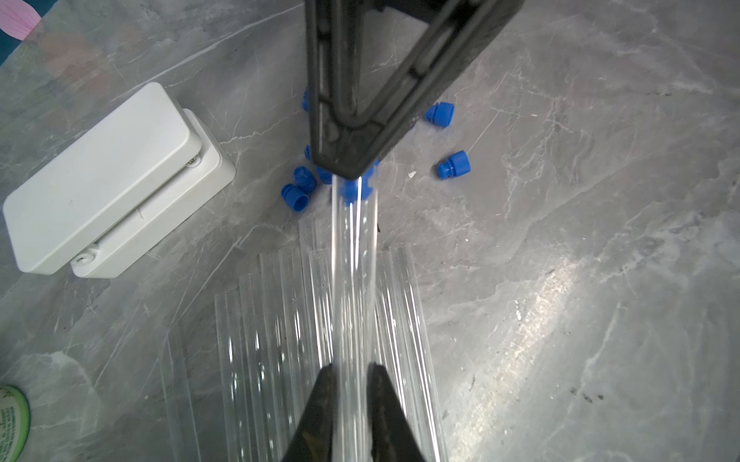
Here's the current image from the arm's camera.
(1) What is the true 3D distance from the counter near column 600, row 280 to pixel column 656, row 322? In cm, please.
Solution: ~3.5 centimeters
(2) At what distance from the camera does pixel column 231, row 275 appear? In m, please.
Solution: ~0.205 meters
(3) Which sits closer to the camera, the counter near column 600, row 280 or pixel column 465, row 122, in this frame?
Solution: the counter near column 600, row 280
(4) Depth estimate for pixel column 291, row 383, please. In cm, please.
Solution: ~18.1 centimeters
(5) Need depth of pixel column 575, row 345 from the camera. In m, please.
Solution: ~0.161 meters
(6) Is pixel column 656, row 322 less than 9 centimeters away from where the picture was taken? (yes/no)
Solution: no
